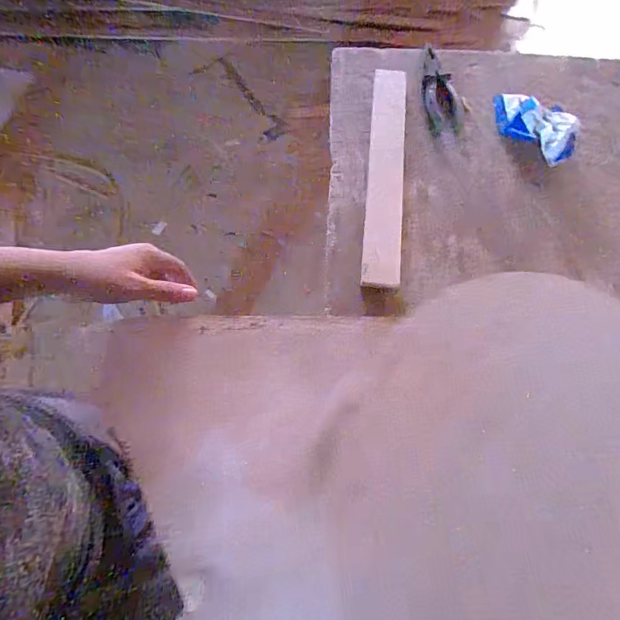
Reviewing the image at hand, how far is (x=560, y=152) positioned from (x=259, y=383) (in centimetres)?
53.2

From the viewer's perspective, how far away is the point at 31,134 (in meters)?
0.396

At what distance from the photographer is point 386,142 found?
61.6 centimetres

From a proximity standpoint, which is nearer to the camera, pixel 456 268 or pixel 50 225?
pixel 50 225

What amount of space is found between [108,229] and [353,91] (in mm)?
440

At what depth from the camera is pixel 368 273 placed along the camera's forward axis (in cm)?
54.3

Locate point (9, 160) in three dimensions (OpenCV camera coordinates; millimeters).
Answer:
(-279, -143, 407)

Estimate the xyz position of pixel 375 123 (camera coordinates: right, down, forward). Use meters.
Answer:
(0.108, -0.299, 0.625)

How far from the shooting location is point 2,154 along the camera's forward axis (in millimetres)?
401

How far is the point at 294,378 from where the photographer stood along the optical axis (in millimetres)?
536

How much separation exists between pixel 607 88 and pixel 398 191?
15.70 inches

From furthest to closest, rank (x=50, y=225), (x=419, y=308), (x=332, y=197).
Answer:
1. (x=332, y=197)
2. (x=419, y=308)
3. (x=50, y=225)

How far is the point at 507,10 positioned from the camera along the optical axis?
154.6 centimetres

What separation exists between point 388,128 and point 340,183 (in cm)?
13.1

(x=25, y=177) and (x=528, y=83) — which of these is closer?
(x=25, y=177)

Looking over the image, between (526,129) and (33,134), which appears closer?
(33,134)

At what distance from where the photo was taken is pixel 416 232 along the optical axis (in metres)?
0.575

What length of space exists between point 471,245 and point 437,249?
0.160ft

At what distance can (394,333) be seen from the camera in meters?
0.521

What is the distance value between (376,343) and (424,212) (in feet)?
0.696

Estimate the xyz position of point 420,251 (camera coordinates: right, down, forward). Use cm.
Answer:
(16.2, -8.5, 56.1)

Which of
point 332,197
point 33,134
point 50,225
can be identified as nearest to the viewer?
point 33,134

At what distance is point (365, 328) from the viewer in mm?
527
